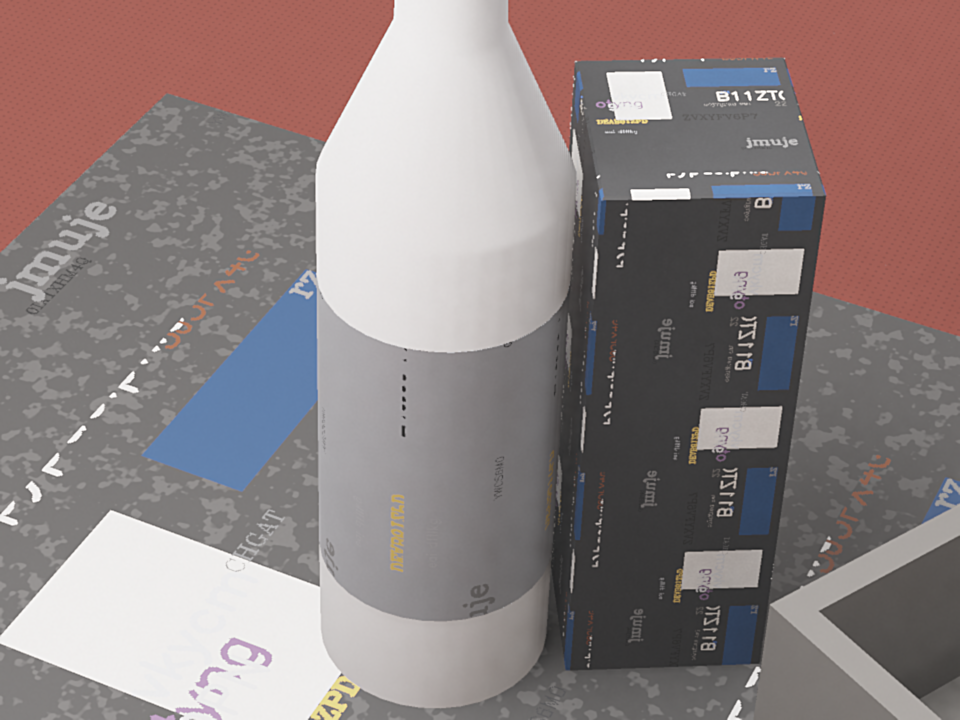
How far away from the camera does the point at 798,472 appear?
0.950 meters

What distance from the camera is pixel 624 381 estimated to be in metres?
0.791

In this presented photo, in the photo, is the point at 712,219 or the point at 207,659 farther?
the point at 207,659

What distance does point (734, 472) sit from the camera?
32.21 inches

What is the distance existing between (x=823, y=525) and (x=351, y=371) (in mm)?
226

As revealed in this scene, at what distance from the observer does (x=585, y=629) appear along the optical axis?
858 millimetres

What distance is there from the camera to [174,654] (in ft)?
2.856

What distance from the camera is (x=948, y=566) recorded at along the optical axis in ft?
2.703

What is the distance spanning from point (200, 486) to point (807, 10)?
2.081 meters

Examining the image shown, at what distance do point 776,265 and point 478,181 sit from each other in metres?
0.096

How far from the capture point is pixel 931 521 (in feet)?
2.696

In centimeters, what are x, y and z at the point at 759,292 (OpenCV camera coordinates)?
(8.2, -2.0, 77.3)

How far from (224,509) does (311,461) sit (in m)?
0.039

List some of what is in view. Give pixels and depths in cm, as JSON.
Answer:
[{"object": "box", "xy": [680, 356], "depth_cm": 78.6}]

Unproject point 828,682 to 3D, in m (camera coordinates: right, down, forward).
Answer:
(0.103, 0.096, 0.780)

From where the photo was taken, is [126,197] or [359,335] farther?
[126,197]

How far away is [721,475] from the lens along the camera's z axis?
819 mm
